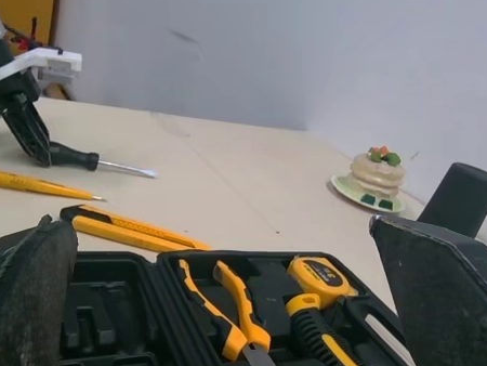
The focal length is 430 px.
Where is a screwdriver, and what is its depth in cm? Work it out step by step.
Pixel: (64, 155)
Endpoints: (50, 152), (145, 177)
Apparent span = √((145 - 50)² + (177 - 152)²) = 98 px
Physical span ≈ 11.7 cm
Depth = focal length · physical span / apparent span = 430 · 11.7 / 98 = 51.3 cm
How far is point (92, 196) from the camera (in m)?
0.447
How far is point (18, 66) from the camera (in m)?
0.433
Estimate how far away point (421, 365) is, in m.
0.080
